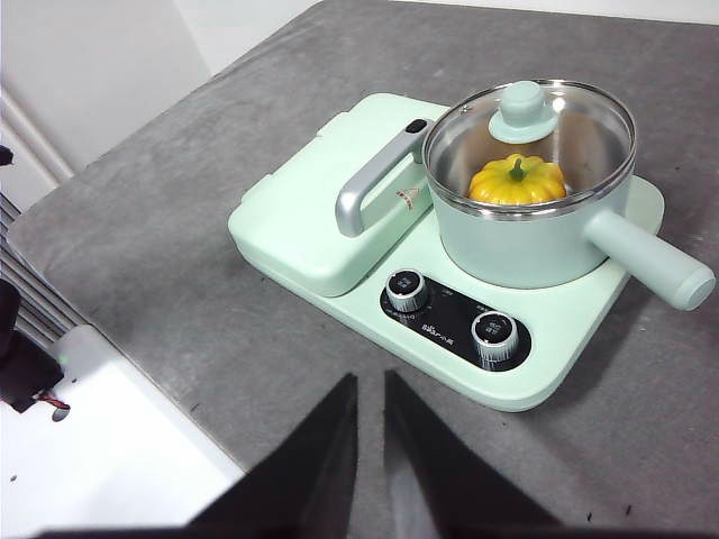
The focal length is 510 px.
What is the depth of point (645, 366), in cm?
40.0
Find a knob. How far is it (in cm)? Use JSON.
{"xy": [406, 286], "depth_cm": 41.8}
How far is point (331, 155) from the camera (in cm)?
53.8
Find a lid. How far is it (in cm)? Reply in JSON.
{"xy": [565, 122], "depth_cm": 40.7}
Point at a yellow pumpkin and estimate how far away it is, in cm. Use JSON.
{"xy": [515, 180], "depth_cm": 42.3}
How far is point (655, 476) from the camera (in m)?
0.350
